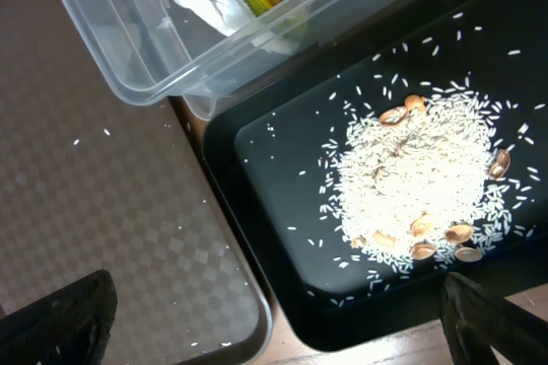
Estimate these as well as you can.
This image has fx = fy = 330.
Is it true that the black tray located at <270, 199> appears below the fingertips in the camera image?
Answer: No.
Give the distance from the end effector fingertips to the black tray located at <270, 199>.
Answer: 17.2 cm.
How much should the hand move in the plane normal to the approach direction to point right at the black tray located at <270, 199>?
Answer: Left by 0.3 cm; down by 5.2 cm.
